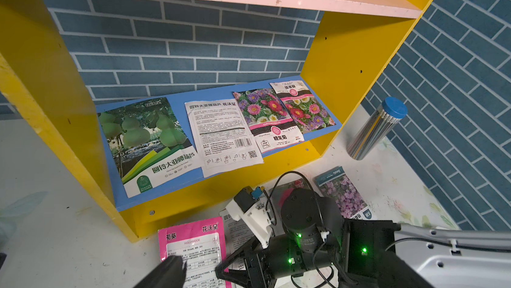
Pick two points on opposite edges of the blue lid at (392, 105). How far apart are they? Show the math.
True size ≈ 6.5 cm
Edges: (385, 98), (403, 116)
Size in pixels = √((403 − 385)² + (116 − 98)²) = 25 px
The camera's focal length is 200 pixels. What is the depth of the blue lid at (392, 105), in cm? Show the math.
Distance from the camera = focal length × true size ÷ size in pixels = 200 × 6.5 ÷ 25 = 52.0 cm
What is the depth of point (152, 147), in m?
0.341
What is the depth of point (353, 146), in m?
0.665
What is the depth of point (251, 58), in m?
0.618
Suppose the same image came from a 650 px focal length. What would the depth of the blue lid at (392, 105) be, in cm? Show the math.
Distance from the camera = focal length × true size ÷ size in pixels = 650 × 6.5 ÷ 25 = 169.0 cm
